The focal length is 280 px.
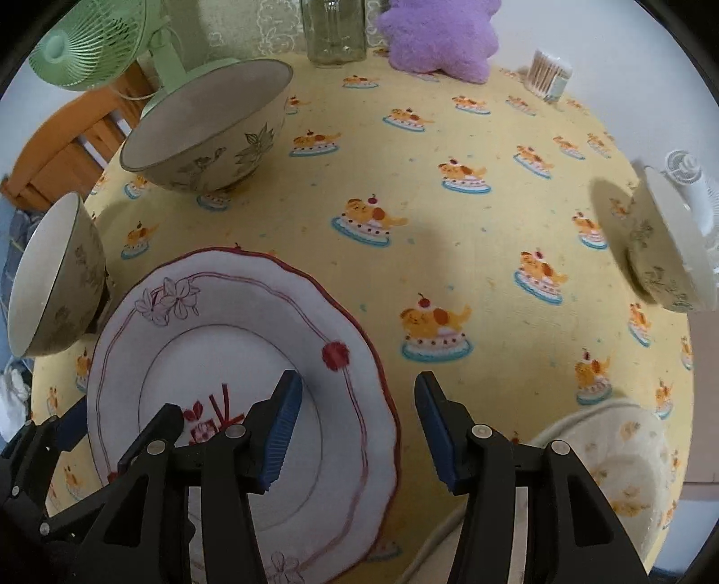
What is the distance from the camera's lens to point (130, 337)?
116 mm

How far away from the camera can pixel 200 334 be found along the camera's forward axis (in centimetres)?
13.1

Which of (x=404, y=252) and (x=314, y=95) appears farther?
(x=314, y=95)

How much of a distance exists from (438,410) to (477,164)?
18.2 centimetres

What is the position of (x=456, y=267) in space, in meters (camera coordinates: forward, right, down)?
(0.150, 0.056, -0.023)

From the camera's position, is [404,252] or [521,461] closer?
[521,461]

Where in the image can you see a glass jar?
(335,32)

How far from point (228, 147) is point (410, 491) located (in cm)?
19.9

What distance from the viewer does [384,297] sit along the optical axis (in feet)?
0.478

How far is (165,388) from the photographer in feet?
0.408

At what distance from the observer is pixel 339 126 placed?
0.193 metres

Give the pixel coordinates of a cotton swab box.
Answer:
(548, 72)

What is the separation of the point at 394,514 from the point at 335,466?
47 millimetres

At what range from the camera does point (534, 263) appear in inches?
5.89

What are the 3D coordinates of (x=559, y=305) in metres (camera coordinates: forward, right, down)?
(0.140, 0.126, -0.001)

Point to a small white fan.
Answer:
[687,179]

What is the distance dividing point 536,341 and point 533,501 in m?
0.103

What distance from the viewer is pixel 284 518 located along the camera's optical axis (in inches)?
4.02

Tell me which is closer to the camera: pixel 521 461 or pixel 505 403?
pixel 521 461

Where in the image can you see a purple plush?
(441, 35)

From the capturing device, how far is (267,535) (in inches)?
3.87
